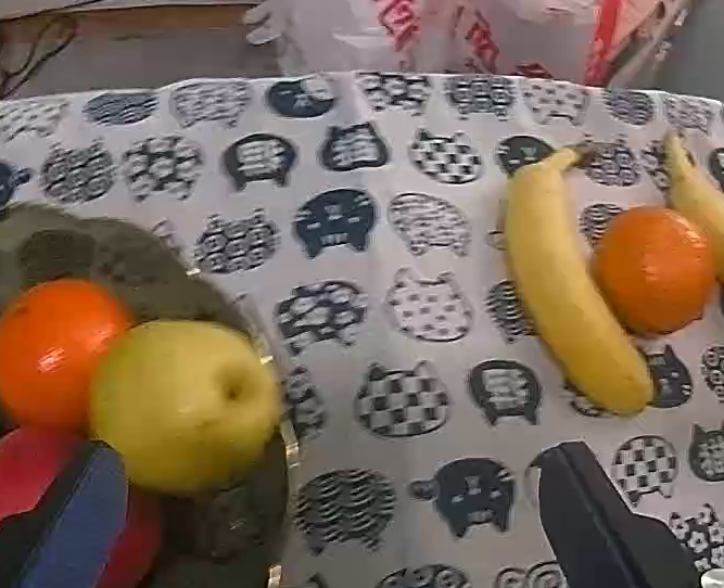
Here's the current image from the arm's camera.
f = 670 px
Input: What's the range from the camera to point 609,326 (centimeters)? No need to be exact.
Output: approx. 29 cm
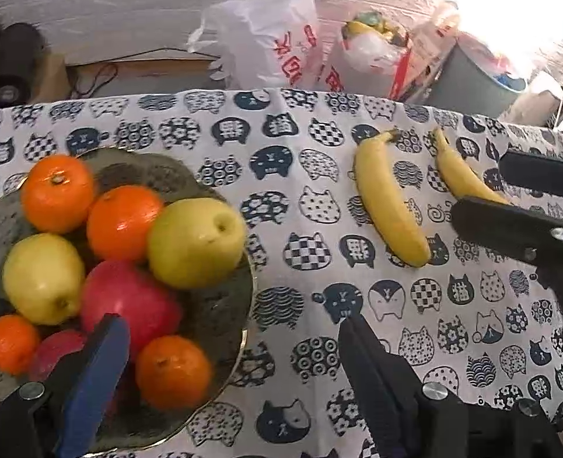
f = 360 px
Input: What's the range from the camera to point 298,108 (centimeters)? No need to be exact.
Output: approx. 36 cm
